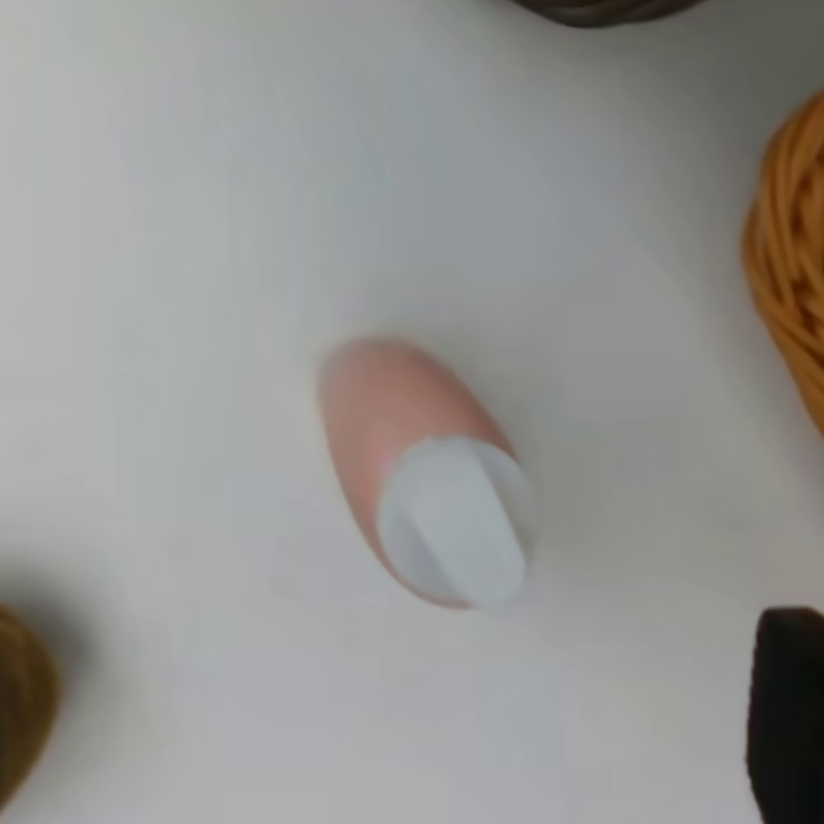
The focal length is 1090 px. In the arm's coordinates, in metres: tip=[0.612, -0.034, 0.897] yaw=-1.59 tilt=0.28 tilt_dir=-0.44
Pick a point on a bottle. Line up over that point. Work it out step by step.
Bottle: pixel (428, 480)
Going straight down, the gripper lands at: (267, 417)
Offset right in the image ~ 0.024 m
Offset up in the image ~ 0.002 m
Image right, in the arm's axes = (cos(yaw), sin(yaw)) = (cos(-1.59), sin(-1.59)) = (-0.019, -1.000)
Image up, in the arm's axes = (-sin(yaw), cos(yaw)) = (1.000, -0.019)
Move = offset right * image right + offset up * image up = 0.024 * (-0.019, -1.000) + 0.002 * (1.000, -0.019) = (0.002, -0.024) m
Goal = tip + move = (0.612, -0.034) + (0.002, -0.024) = (0.614, -0.058) m
Length of the move = sqrt(0.002**2 + (-0.024)**2) = 0.024 m
Lined up before the move (within 0.02 m)? 0.024 >= 0.02, so no
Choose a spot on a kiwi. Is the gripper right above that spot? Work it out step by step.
Kiwi: pixel (28, 683)
Going straight down, the gripper lands at: (267, 417)
Offset right in the image ~ -0.060 m
Offset up in the image ~ -0.057 m
Image right, in the arm's axes = (cos(yaw), sin(yaw)) = (cos(-1.59), sin(-1.59)) = (-0.019, -1.000)
Image up, in the arm's axes = (-sin(yaw), cos(yaw)) = (1.000, -0.019)
Move = offset right * image right + offset up * image up = -0.060 * (-0.019, -1.000) + (-0.057) * (1.000, -0.019) = (-0.056, 0.061) m
Goal = tip + move = (0.612, -0.034) + (-0.056, 0.061) = (0.556, 0.027) m
Length of the move = sqrt((-0.056)**2 + 0.061**2) = 0.083 m
Lined up (within 0.02 m)? 0.083 >= 0.02, so no
